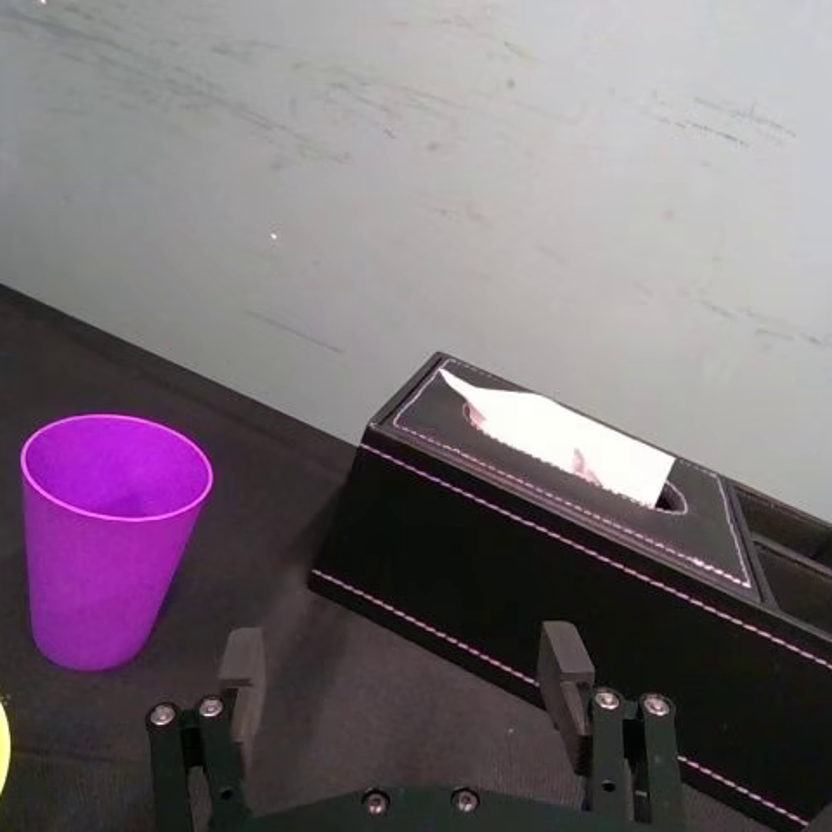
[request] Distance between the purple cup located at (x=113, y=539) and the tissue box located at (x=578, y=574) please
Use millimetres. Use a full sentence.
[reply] The distance from the purple cup to the tissue box is 181 mm.
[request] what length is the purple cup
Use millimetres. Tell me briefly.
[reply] At its longest, the purple cup measures roughly 93 mm.
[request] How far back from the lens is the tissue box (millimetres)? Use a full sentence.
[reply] Looking through the camera, the tissue box is about 279 mm away.
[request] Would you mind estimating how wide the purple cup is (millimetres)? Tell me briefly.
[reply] Measured across, the purple cup comes to 55 mm.
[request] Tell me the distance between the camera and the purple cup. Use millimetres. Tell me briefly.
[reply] The purple cup sits 214 mm from the camera.
